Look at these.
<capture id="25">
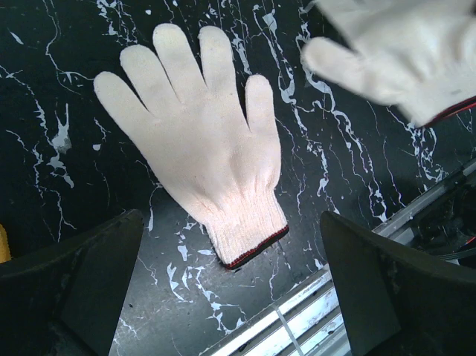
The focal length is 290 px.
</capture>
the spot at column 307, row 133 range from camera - 12.0 in
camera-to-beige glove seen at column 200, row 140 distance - 10.0 in
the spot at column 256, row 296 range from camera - 10.8 in
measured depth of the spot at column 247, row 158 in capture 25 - 10.7 in
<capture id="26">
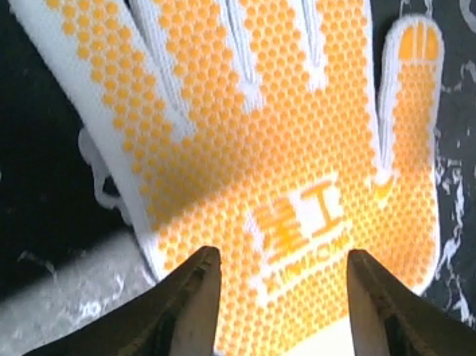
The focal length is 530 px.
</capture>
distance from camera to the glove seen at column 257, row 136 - 7.0 in
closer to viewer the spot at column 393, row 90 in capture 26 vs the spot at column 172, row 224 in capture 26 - the spot at column 172, row 224 in capture 26
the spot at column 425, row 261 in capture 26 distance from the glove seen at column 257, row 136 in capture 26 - 3.8 in
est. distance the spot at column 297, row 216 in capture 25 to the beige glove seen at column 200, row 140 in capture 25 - 4.9 in
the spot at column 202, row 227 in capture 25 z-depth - 10.1 in
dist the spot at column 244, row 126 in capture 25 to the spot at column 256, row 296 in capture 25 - 6.3 in
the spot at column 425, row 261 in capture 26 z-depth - 8.6 in
